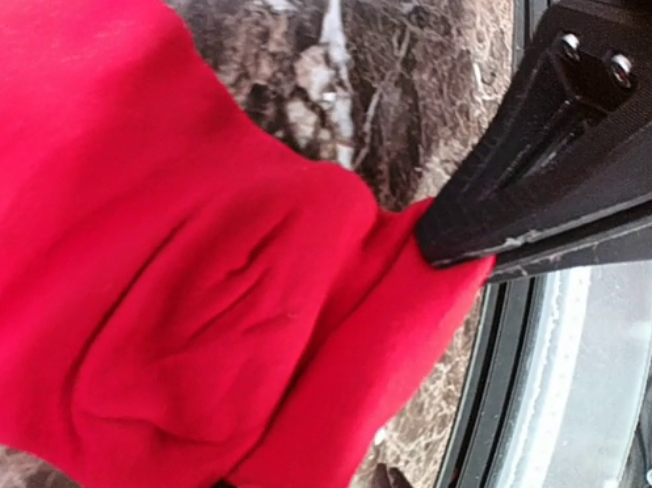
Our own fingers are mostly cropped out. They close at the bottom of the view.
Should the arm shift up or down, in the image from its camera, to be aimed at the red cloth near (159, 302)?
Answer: Up
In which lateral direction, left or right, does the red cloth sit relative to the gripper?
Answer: Left
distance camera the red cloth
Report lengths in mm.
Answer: About 76 mm
